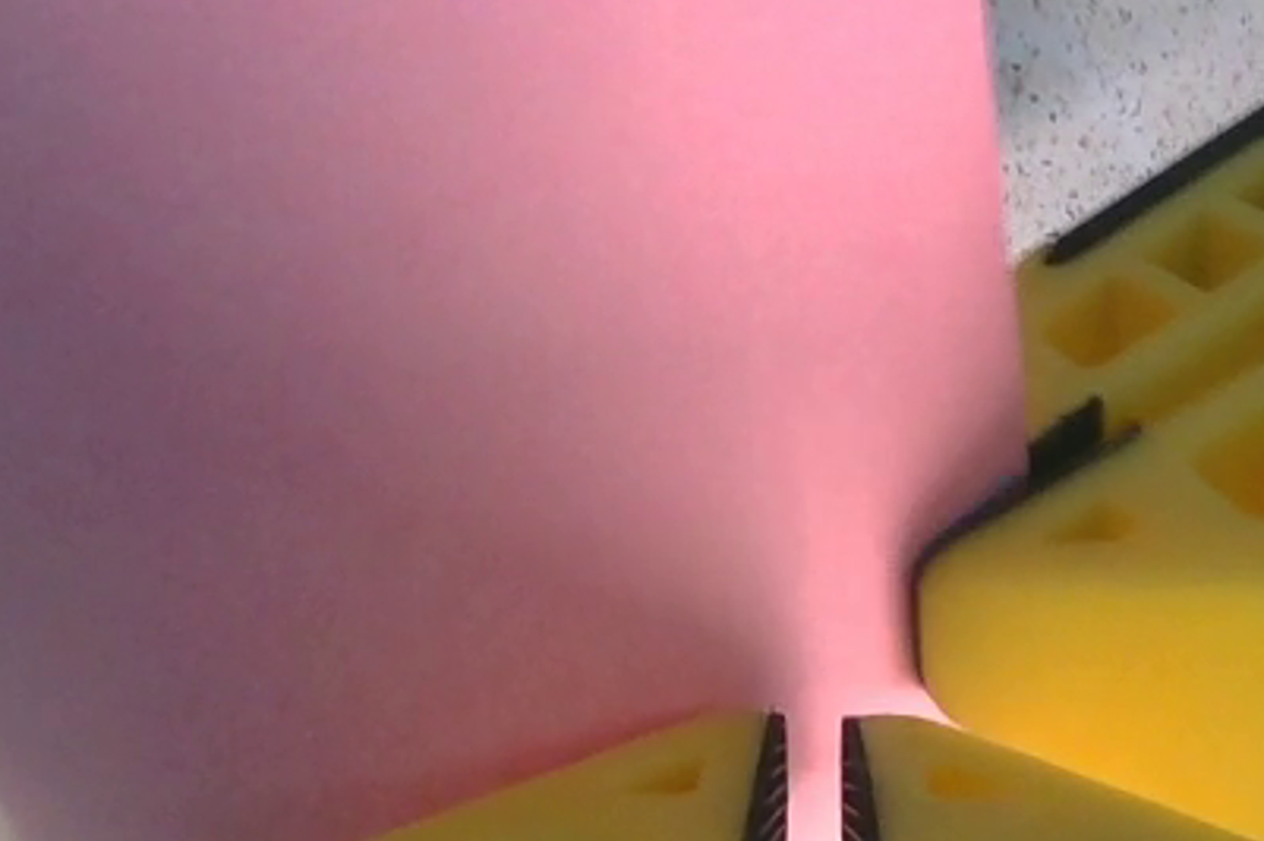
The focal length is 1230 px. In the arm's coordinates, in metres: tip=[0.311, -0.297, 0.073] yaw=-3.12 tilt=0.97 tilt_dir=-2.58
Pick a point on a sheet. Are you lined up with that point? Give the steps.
Sheet: at (420, 203)
Where the gripper would land if it went straight down: (791, 765)
Error right in the picture ≈ -0.029 m
Error up in the picture ≈ 0.042 m
Picture right, in the arm's axes = (cos(yaw), sin(yaw)) = (cos(-3.12), sin(-3.12)) = (-1.000, -0.022)
Picture up, in the arm's axes = (-sin(yaw), cos(yaw)) = (0.022, -1.000)
Move = error right × picture right + error up × picture up = -0.029 × (-1.000, -0.022) + 0.042 × (0.022, -1.000) = (0.030, -0.041) m
Target = tip + move = (0.311, -0.297) + (0.030, -0.041) = (0.341, -0.338) m
Length of the move = √(0.030² + (-0.041)²) = 0.051 m
Lined up (within 0.02 m)? 0.051 ≥ 0.02, so no
